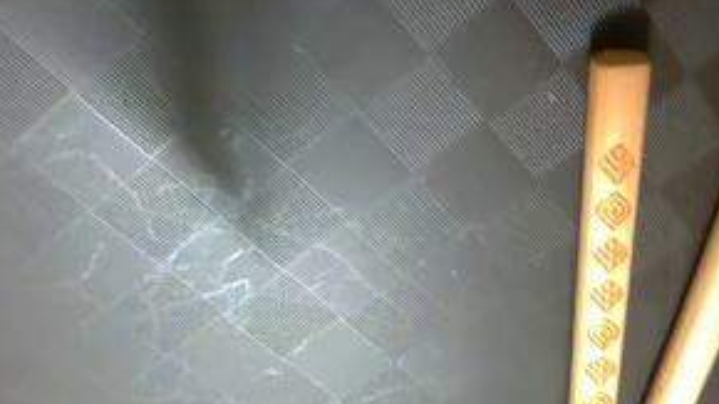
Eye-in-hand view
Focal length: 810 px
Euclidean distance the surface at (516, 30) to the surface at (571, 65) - 9 mm
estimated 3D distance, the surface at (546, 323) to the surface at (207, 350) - 54 mm
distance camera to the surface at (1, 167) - 111 mm
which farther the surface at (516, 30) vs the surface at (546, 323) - the surface at (546, 323)
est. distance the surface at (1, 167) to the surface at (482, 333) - 74 mm
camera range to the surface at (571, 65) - 104 mm
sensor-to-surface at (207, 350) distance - 129 mm
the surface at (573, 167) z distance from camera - 112 mm
